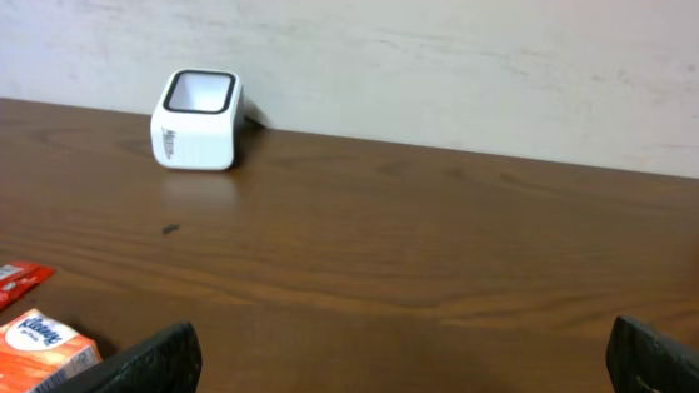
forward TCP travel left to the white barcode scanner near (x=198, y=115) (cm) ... 37.9
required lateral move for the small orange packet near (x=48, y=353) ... left
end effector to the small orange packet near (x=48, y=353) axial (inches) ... 3.9
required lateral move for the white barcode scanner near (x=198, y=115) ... left
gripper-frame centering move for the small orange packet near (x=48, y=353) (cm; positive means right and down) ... -19.8, 9.9
